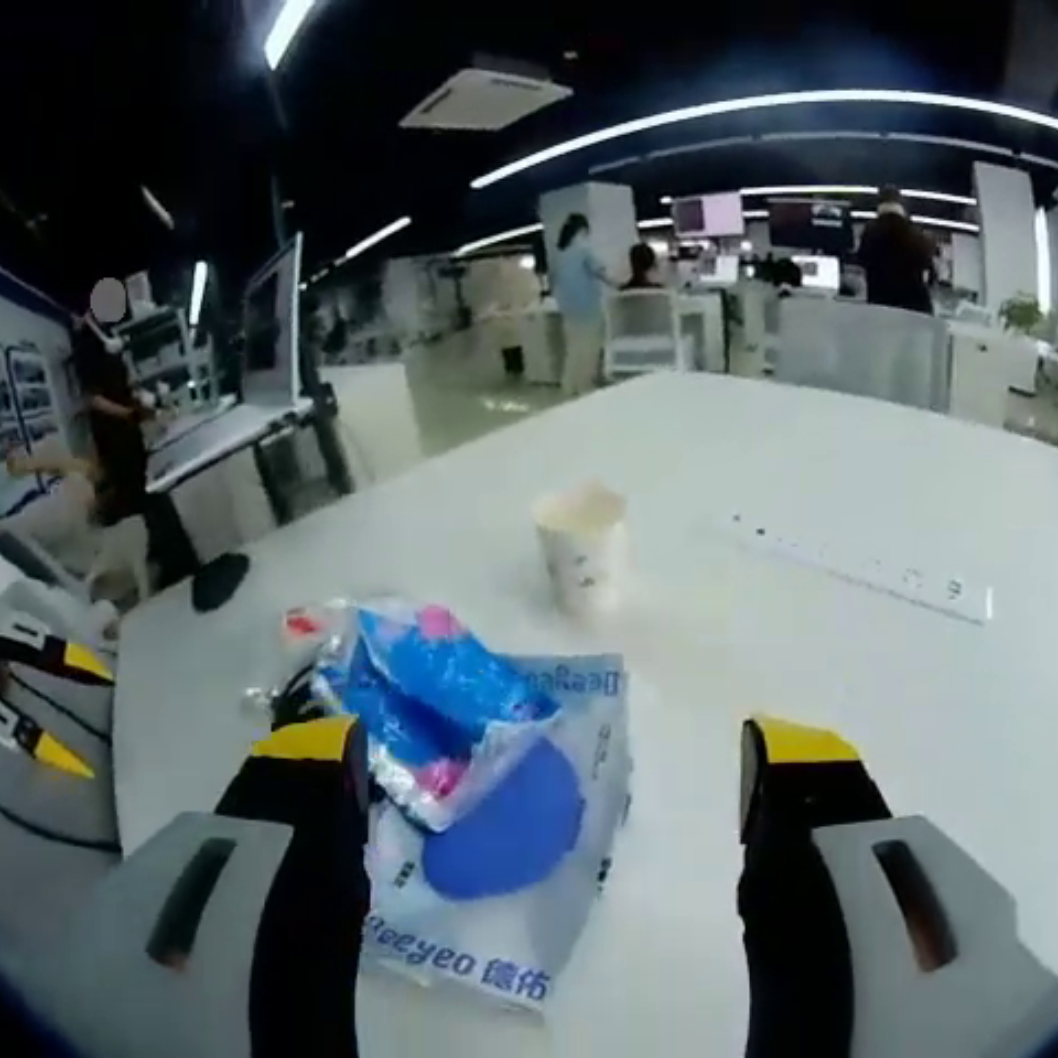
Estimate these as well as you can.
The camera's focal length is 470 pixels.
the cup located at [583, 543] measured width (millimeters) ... 56
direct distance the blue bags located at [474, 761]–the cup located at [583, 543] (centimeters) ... 16
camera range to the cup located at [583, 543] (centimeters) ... 31
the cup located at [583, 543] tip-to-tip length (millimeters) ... 92
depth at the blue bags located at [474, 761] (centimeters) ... 20
